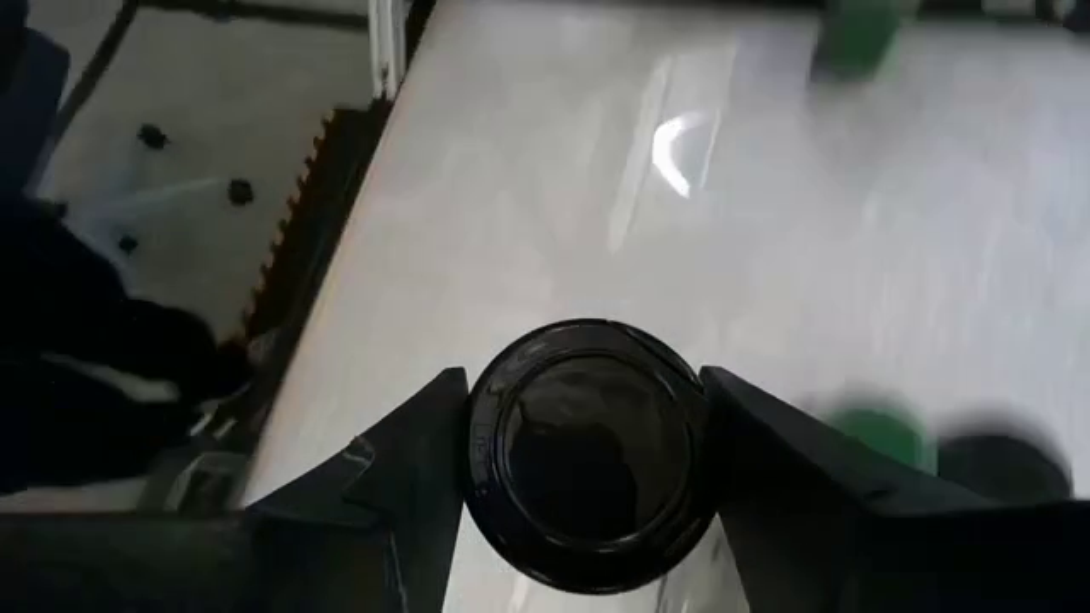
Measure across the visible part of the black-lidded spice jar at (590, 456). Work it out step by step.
True span: about 3.9 cm
Endpoints: (465, 463), (704, 451)
Span in pixels = sqrt((704 - 465)^2 + (463 - 451)^2) = 239 px
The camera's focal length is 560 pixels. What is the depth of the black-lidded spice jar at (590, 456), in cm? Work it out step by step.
Depth = focal length * true span / span in pixels = 560 * 3.9 / 239 = 9.1 cm
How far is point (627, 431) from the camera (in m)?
0.09
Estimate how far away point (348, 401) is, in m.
0.37
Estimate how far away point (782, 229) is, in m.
0.35
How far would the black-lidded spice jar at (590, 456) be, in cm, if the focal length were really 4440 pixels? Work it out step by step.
Depth = focal length * true span / span in pixels = 4440 * 3.9 / 239 = 72.5 cm
